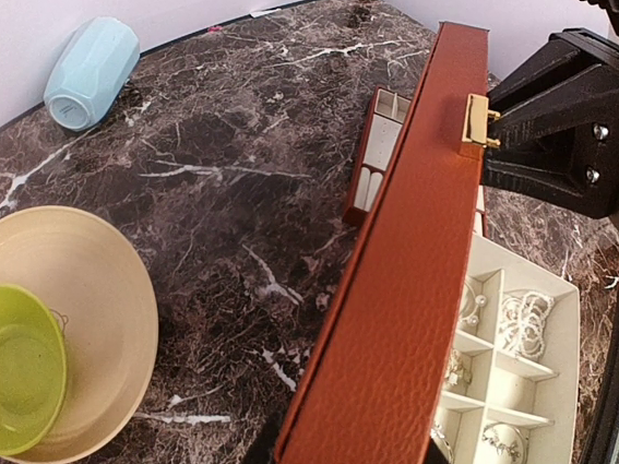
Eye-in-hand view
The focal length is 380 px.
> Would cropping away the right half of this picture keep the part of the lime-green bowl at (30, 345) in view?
yes
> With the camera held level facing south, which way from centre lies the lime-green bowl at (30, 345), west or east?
east
